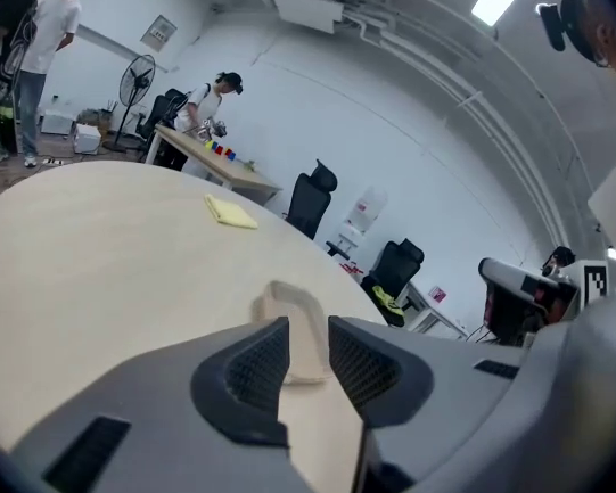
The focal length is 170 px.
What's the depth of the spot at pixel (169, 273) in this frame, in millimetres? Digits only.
218
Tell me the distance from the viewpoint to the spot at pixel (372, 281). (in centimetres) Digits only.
177.7
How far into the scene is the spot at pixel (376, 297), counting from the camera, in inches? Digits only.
62.7
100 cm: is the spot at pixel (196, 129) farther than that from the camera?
yes
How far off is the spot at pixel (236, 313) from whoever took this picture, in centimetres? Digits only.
24.6
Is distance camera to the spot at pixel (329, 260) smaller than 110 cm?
yes
